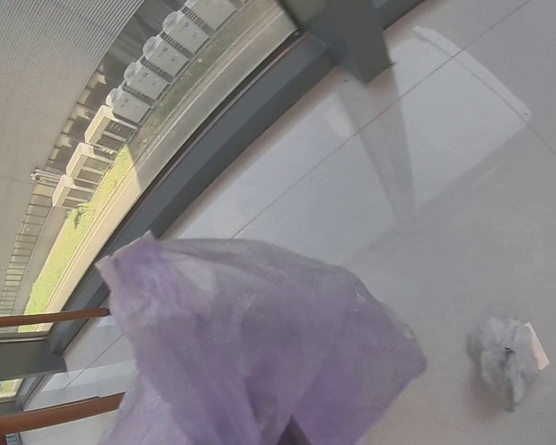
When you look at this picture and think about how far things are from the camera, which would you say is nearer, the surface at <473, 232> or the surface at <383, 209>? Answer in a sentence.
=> Out of the surface at <473, 232> and the surface at <383, 209>, closest to the camera is the surface at <473, 232>.
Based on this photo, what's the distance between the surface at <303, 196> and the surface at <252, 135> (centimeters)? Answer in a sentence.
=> The vector from the surface at <303, 196> to the surface at <252, 135> has a length of 16.6 centimeters.
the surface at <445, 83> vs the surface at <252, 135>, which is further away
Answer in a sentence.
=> Of the pair the surface at <445, 83> and the surface at <252, 135>, the one farther out is the surface at <252, 135>.
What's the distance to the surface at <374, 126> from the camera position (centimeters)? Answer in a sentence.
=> The range from the camera to the surface at <374, 126> is 43.9 centimeters.
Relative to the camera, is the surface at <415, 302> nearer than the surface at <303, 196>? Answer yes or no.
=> Yes.
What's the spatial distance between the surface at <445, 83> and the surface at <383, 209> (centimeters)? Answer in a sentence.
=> Measured point to point, the surface at <445, 83> and the surface at <383, 209> are 23.6 centimeters apart.
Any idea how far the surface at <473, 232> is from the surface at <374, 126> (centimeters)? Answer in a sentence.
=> As the crow flies, the surface at <473, 232> to the surface at <374, 126> is 22.4 centimeters.
